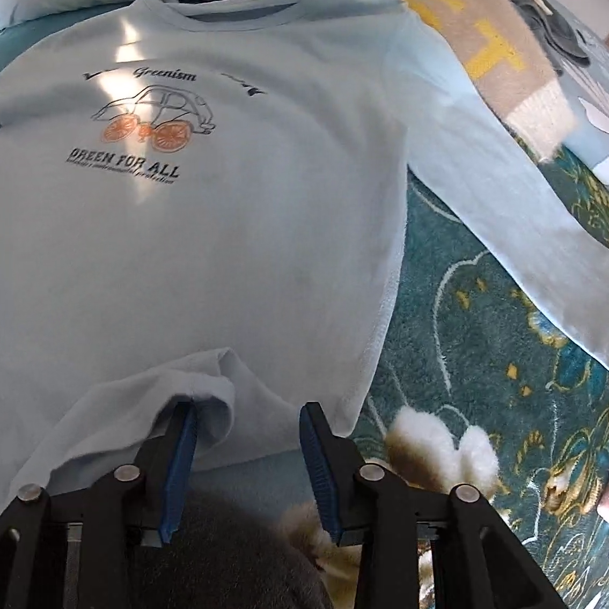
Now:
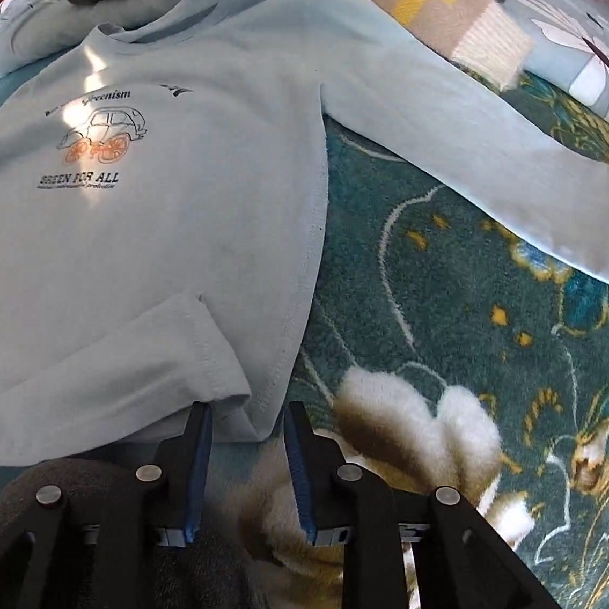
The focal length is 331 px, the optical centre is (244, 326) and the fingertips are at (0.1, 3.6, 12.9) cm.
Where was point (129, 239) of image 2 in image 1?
[189, 246]
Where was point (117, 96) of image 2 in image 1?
[179, 77]
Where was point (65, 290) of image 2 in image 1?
[103, 289]
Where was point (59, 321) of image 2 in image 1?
[95, 324]
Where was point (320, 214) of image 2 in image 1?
[395, 262]
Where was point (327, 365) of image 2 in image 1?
[385, 404]
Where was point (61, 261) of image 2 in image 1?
[98, 255]
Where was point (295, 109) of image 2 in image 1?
[381, 147]
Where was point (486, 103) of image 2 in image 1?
[527, 175]
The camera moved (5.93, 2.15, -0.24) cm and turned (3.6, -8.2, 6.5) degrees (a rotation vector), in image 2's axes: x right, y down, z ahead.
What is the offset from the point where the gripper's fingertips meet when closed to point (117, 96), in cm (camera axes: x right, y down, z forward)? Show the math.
Same point in image 1: (179, 77)
Lens distortion: too large to triangulate
Estimated depth ≈ 20.3 cm
Right of the camera ≈ -10.2 cm
Down from the camera ≈ -18.4 cm
Offset = (right, down, depth) - fingertips = (-10.2, -18.4, 20.3) - (0.1, 3.6, 12.9) = (-10.3, -22.0, 7.4) cm
Would closing now pinch that exact spot? no
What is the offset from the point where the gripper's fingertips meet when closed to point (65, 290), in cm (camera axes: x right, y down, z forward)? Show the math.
Same point in image 1: (103, 289)
Lens distortion: too large to triangulate
Estimated depth ≈ 17.8 cm
Right of the camera ≈ -10.8 cm
Down from the camera ≈ -2.2 cm
Offset = (right, down, depth) - fingertips = (-10.8, -2.2, 17.8) - (0.1, 3.6, 12.9) = (-10.9, -5.8, 4.9) cm
Would closing now pinch that exact spot? no
